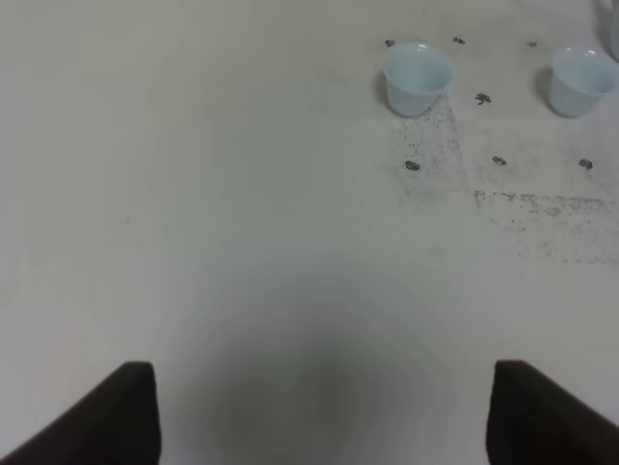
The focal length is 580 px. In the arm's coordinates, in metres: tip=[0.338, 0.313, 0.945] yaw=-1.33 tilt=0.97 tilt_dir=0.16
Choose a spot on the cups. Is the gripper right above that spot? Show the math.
Cups: at (418, 77)
Spot straight below the gripper: below the picture
Gap right in the picture ≈ 0.108 m
Gap up in the picture ≈ 0.324 m
Picture right, in the arm's axes = (cos(yaw), sin(yaw)) = (cos(-1.33), sin(-1.33)) = (0.238, -0.971)
Picture up, in the arm's axes = (-sin(yaw), cos(yaw)) = (0.971, 0.238)
Move = gap right · picture right + gap up · picture up = 0.108 · (0.238, -0.971) + 0.324 · (0.971, 0.238) = (0.340, -0.028) m
New position = tip + move = (0.338, 0.313) + (0.340, -0.028) = (0.678, 0.285) m
Length of the move = √(0.340² + (-0.028)²) = 0.341 m
Lined up (within 0.02 m)? 0.341 ≥ 0.02, so no
